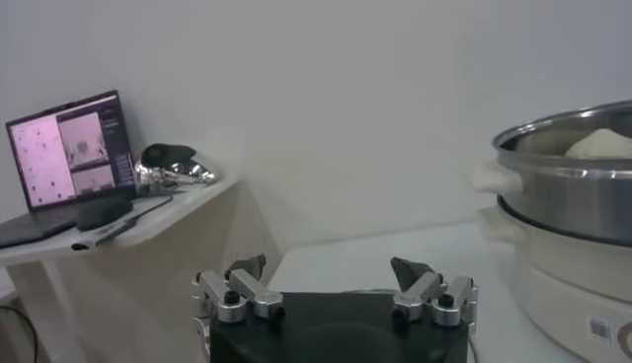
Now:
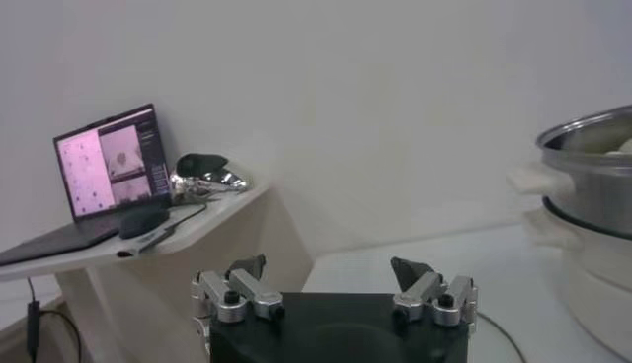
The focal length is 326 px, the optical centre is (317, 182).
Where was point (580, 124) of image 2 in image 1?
[533, 127]
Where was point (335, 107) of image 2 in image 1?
[306, 100]
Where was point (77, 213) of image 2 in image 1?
[33, 203]
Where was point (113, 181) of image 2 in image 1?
[73, 171]
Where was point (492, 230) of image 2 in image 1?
[455, 225]
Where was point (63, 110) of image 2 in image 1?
[17, 93]
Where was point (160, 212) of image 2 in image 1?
[122, 204]
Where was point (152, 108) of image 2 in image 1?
[116, 95]
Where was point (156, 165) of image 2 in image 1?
[120, 154]
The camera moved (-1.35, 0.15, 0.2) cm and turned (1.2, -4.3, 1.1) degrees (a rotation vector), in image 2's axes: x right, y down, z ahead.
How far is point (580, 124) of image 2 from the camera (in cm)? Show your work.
Match in image 1: (533, 127)
Lens distortion: small
Corrected for the turn = (533, 127) rotated by (-1.2, 4.3, -1.1) degrees = (568, 127)
Shift in x = 568 - 580 = -12 px
Pixels from centre = 568 - 317 = 251 px
Depth = (focal length * move right - pixels from centre * move ahead) / shift = (326 * (-1.35) - 251 * 0.2) / (-12) = (-440.1 - 50.2) / (-12) = -490.3 / (-12) = 40.9 cm
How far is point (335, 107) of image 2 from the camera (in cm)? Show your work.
Match in image 1: (306, 100)
Lens distortion: small
Corrected for the turn = (306, 100) rotated by (-1.2, 4.3, -1.1) degrees = (329, 107)
Shift in x = 329 - 335 = -6 px, too small to triangulate
Depth ≈ 71.2 cm
